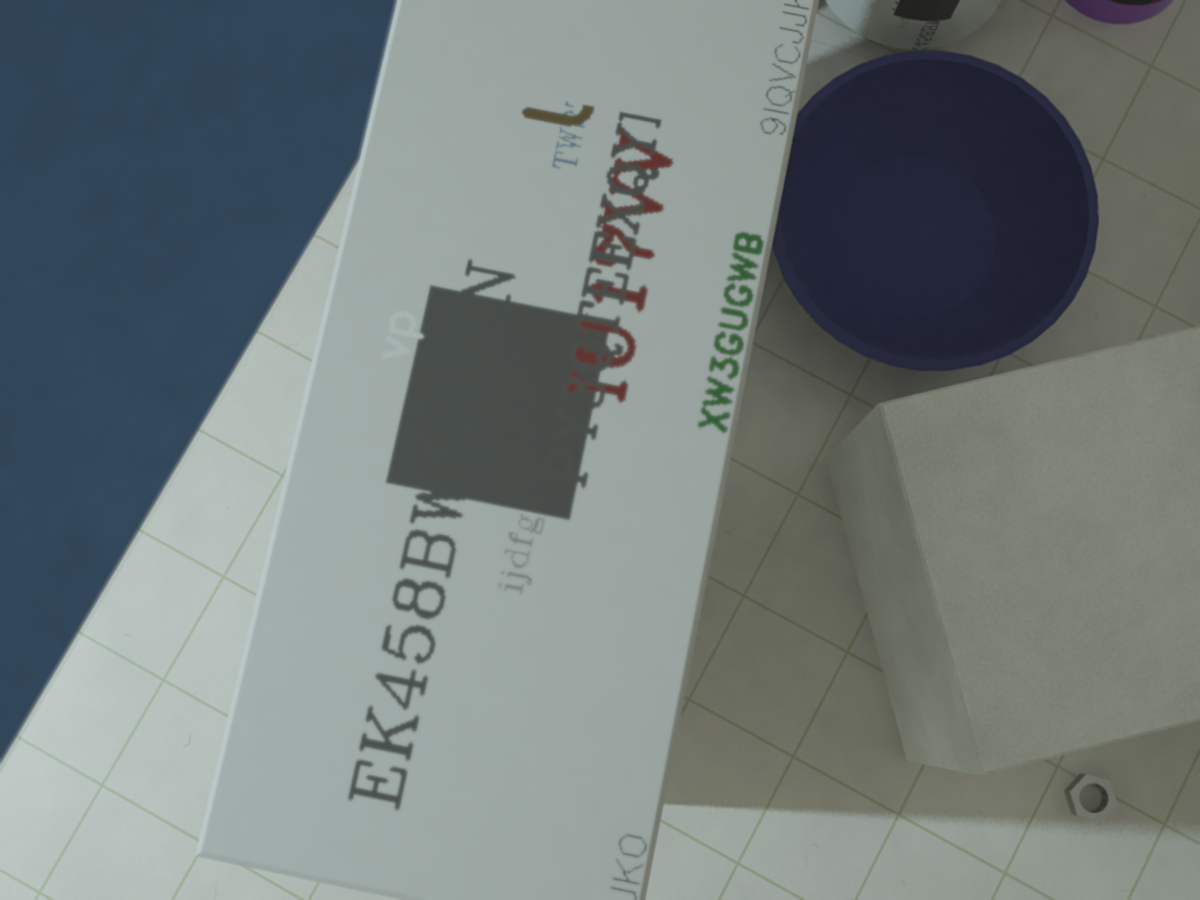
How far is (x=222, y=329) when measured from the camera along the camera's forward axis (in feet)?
4.346

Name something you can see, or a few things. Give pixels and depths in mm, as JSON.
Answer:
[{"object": "bowl", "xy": [935, 211], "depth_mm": 517}]

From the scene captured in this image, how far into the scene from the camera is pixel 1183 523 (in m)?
0.407

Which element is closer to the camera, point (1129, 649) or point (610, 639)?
point (610, 639)

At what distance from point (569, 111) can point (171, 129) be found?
3.965ft

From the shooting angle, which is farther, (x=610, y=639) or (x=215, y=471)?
(x=215, y=471)

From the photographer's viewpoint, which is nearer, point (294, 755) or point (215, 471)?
point (294, 755)

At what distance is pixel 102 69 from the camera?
1359 mm

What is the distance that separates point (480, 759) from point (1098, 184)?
1.263 ft

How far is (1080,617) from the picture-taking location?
1.324 feet

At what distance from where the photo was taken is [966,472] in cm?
40.9

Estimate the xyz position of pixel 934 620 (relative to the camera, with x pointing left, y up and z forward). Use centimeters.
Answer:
(-8.6, -4.4, 40.9)

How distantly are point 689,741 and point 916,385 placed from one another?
5.29 inches

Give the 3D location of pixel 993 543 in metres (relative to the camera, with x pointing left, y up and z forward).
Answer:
(-0.100, -0.024, 0.406)

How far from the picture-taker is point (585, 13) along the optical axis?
221 mm

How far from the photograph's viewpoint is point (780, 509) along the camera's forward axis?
0.506 meters

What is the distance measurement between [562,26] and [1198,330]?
0.832ft

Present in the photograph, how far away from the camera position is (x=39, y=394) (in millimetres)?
1316
